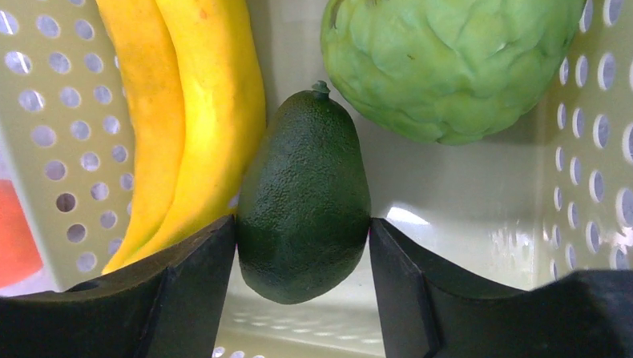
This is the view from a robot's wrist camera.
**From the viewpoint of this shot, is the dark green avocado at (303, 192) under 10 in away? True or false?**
True

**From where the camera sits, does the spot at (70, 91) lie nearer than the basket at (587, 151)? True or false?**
False

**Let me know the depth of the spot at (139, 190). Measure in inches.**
6.6

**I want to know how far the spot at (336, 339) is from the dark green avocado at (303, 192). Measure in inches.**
5.0

